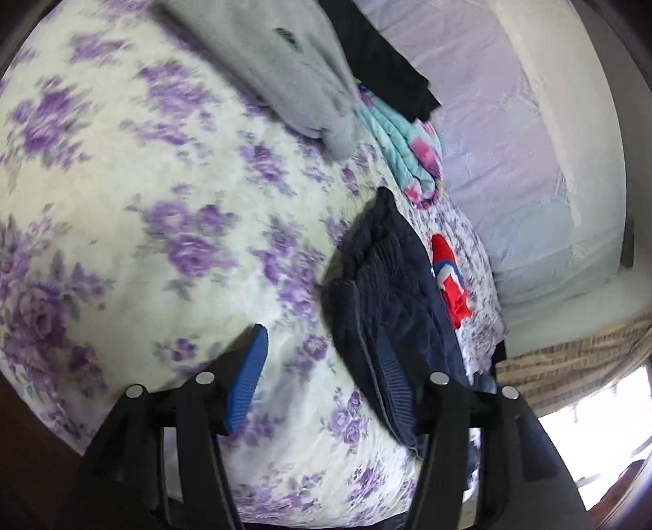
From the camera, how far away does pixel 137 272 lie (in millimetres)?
86

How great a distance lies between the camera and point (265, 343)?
11.6cm

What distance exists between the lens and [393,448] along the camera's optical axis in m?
0.199

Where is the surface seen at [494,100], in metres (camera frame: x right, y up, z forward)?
(0.568, 0.560, 0.544)

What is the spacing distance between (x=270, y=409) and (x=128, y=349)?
78 millimetres

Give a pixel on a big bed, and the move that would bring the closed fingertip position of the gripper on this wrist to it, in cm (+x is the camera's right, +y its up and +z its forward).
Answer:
(135,171), offset (-9.6, 8.4, -3.6)

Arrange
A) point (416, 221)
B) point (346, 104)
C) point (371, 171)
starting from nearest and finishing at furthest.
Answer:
point (346, 104) → point (371, 171) → point (416, 221)

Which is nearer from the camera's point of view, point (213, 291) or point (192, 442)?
point (192, 442)

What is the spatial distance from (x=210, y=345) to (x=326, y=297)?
105 mm

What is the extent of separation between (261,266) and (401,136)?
0.475 m

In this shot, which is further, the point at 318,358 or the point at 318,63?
the point at 318,63

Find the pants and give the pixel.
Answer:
(391, 294)

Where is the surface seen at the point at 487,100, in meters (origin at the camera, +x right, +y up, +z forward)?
(0.546, 0.558, 0.556)

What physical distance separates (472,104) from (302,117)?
758 millimetres

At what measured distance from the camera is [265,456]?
101 millimetres

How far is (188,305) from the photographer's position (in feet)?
0.341

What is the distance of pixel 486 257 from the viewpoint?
92.1 cm

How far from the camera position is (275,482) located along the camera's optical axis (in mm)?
99

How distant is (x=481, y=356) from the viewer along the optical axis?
0.995 m
